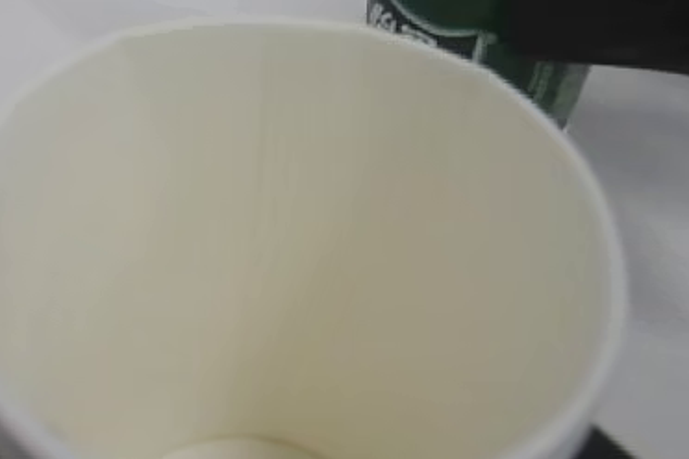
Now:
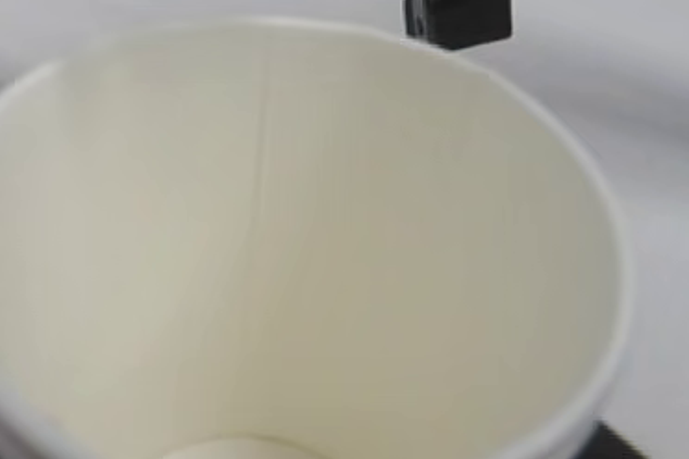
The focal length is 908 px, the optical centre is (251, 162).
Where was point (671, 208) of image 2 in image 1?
out of view
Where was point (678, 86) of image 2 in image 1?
out of view
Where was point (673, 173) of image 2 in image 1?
out of view
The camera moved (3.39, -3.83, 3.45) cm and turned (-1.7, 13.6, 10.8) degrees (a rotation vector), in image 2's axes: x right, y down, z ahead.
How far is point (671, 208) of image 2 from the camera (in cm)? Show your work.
Same point in image 1: out of view, so can't triangulate
Estimated depth ≈ 30.1 cm
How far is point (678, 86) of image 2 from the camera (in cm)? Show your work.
Same point in image 1: out of view, so can't triangulate
Estimated depth ≈ 38.3 cm
